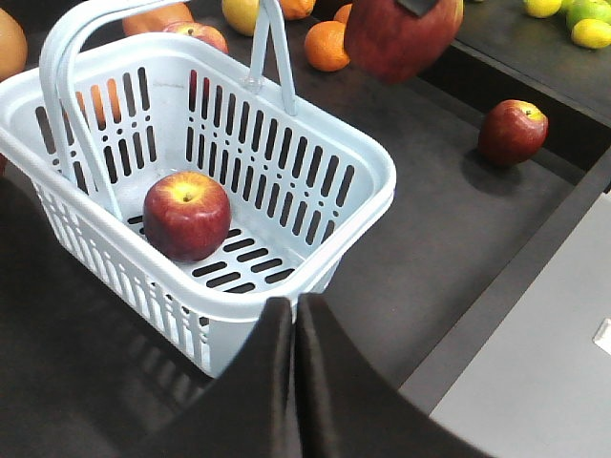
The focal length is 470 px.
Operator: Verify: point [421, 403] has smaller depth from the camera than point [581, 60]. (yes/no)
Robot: Yes
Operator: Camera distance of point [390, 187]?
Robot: 13.7 inches
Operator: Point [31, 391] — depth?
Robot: 13.8 inches
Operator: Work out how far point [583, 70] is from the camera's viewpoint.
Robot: 34.3 inches
